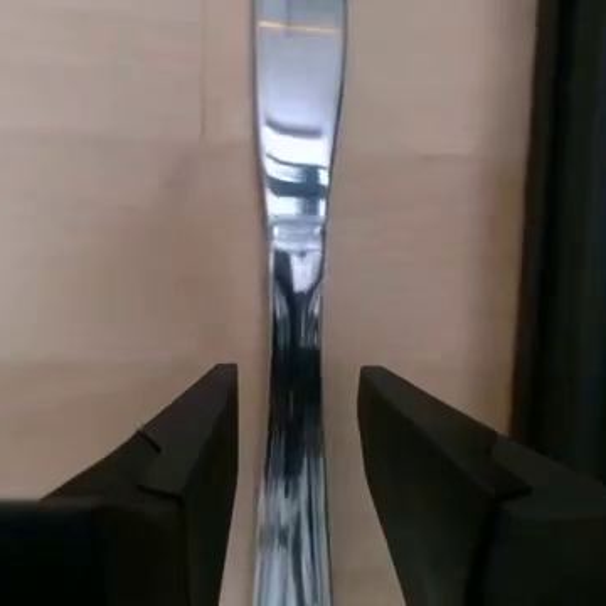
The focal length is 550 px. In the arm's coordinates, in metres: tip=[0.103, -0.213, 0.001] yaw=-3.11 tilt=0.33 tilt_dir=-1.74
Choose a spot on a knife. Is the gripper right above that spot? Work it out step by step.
Knife: pixel (295, 253)
Spot straight below the gripper: (293, 384)
Gap right in the picture ~ 0.001 m
Gap up in the picture ~ 0.029 m
Picture right, in the arm's axes = (cos(yaw), sin(yaw)) = (cos(-3.11), sin(-3.11)) = (-1.000, -0.032)
Picture up, in the arm's axes = (-sin(yaw), cos(yaw)) = (0.032, -1.000)
Move = gap right * picture right + gap up * picture up = 0.001 * (-1.000, -0.032) + 0.029 * (0.032, -1.000) = (0.000, -0.029) m
Target = tip + move = (0.103, -0.213) + (0.000, -0.029) = (0.103, -0.242) m
Length of the move = sqrt(0.000**2 + (-0.029)**2) = 0.029 m
Lined up (within 0.02 m)? 0.029 >= 0.02, so no
